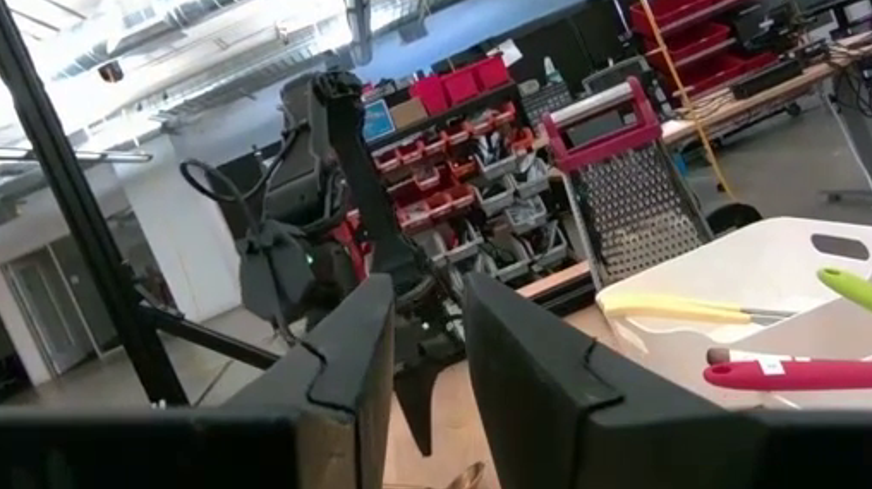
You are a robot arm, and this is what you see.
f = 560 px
Tell me the sideways offset of the lime-green plastic spoon relative to the end effector. Use cm. Right by 30.3 centimeters
What's the distance from my viewpoint to the lime-green plastic spoon? Use cm. 36.4 centimeters
